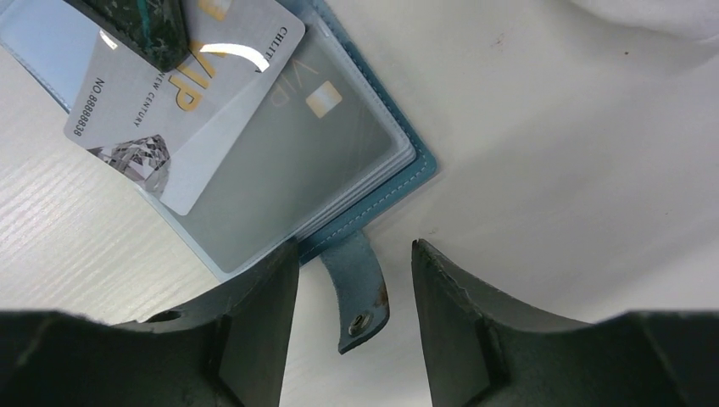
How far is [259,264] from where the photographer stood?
113 millimetres

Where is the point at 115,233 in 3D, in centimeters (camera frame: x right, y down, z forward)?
(-10.8, 1.3, 16.3)

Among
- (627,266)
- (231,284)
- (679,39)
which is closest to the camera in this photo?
(231,284)

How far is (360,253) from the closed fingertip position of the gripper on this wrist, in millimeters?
6

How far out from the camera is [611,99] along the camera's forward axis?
5.36 inches

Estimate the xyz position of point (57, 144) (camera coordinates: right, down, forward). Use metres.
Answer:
(-0.126, -0.025, 0.153)

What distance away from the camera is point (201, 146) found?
136mm

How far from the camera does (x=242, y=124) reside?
132mm

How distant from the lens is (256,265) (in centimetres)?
11.2

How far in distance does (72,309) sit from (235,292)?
0.14 metres

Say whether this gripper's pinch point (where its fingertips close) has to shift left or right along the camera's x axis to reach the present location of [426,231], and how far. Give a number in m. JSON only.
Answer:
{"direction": "right", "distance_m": 0.031}

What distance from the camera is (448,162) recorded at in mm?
146

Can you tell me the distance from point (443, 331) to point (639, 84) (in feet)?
0.39

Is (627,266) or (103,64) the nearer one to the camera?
(103,64)

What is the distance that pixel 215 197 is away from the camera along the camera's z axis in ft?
0.46

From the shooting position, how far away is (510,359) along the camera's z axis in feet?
0.17

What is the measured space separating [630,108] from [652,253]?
62 mm

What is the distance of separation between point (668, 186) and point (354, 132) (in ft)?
0.41

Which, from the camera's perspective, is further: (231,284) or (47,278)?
(47,278)

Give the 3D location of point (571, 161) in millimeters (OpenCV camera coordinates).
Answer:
(84, -17, 143)

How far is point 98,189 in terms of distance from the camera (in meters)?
0.16

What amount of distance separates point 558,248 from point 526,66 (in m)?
0.07

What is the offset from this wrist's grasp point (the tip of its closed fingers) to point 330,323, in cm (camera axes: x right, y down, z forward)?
(-1.1, 3.8, 2.0)

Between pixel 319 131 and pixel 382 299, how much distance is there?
0.228 feet

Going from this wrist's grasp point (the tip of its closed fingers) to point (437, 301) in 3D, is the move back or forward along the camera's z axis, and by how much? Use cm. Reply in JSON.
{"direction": "back", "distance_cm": 5.0}

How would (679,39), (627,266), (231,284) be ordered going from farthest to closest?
(627,266), (679,39), (231,284)

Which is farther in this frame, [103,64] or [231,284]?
[103,64]
